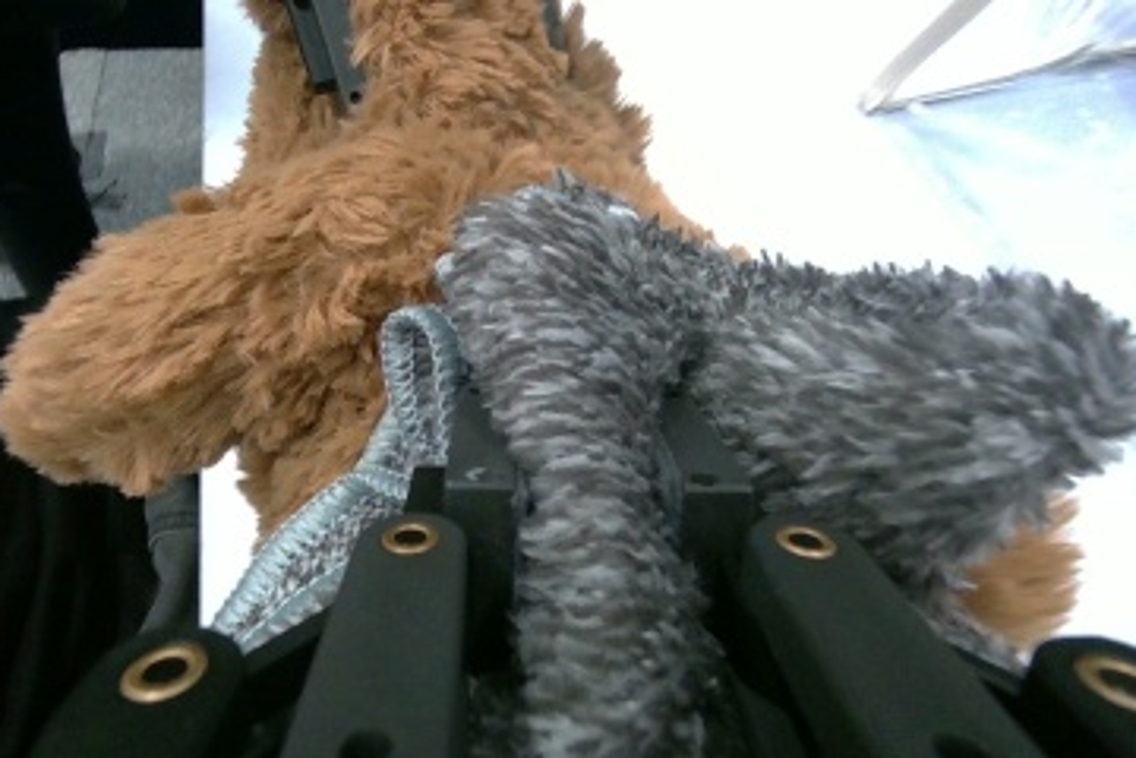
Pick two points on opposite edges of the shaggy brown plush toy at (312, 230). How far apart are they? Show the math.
Physical size ≈ 15.8 cm
Opposite edges: (7, 438), (588, 42)
Apparent size = √((588 - 7)² + (438 - 42)²) = 703 px
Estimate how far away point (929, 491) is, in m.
0.082
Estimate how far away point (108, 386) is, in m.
0.116
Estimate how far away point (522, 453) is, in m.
0.081
